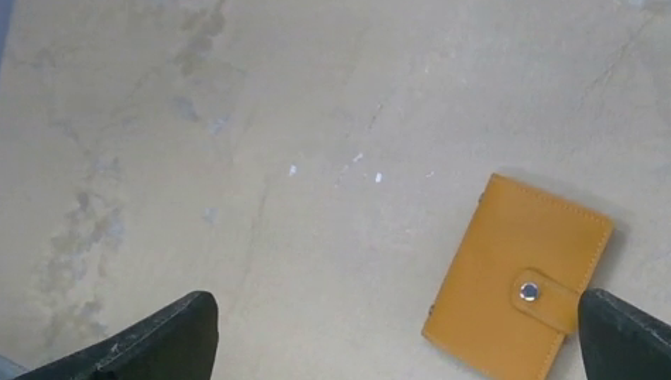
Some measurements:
### The point at <205, 130> is how far from the camera (cm)? Digits only.
50.0

### In terms of distance to the camera, which is greater: the point at <547, 139> or the point at <10, 267>?
point at <10, 267>

### Which is nearer in depth, the point at <496, 349> or the point at <202, 139>?
point at <496, 349>

### At what distance from the camera does the point at <517, 126> appear (cm)? Digits only.
35.5

### If you stretched a string from the point at <202, 139> straight to the point at <205, 130>, how long would it be (cm)? Digits only.
0.7

